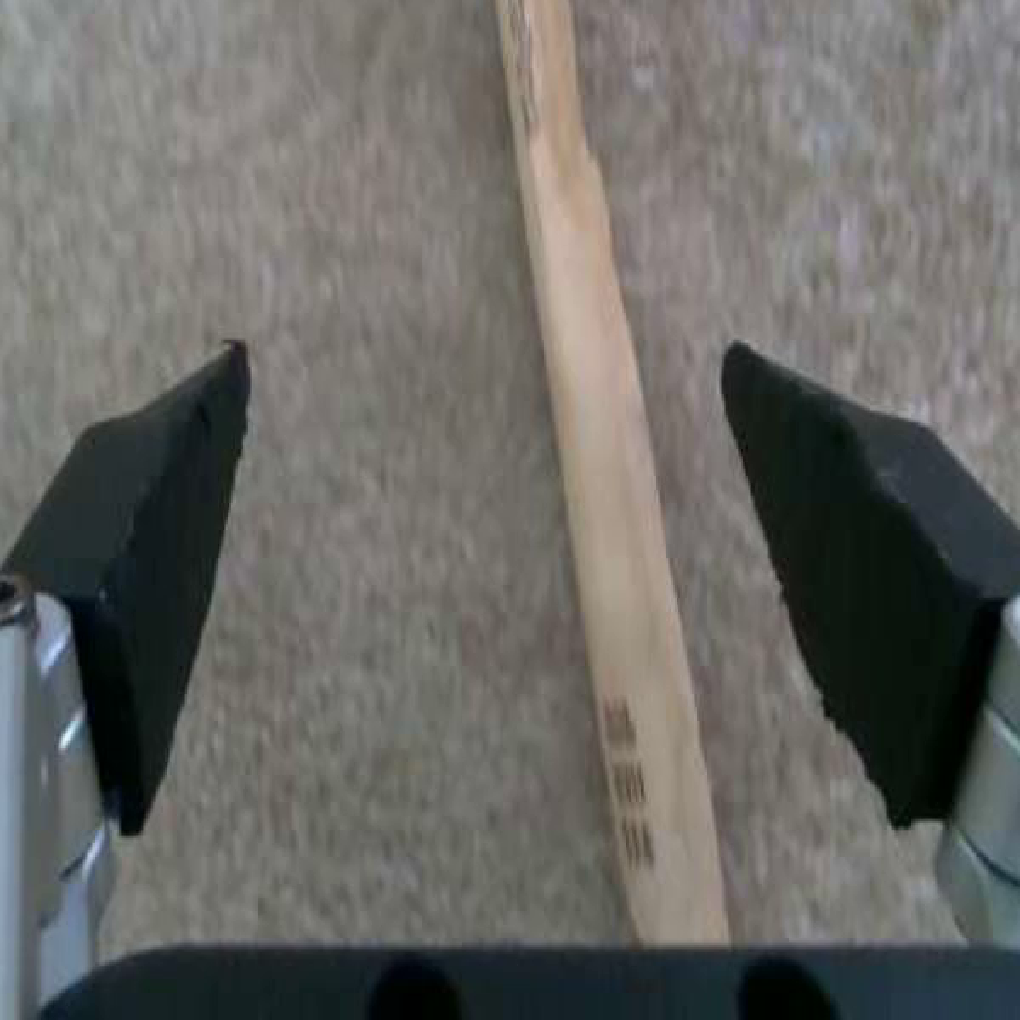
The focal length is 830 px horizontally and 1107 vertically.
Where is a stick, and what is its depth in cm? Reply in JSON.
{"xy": [617, 532], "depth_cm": 15.4}
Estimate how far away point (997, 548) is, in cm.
8.4
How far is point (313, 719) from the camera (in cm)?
15.8
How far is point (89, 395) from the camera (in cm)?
16.2
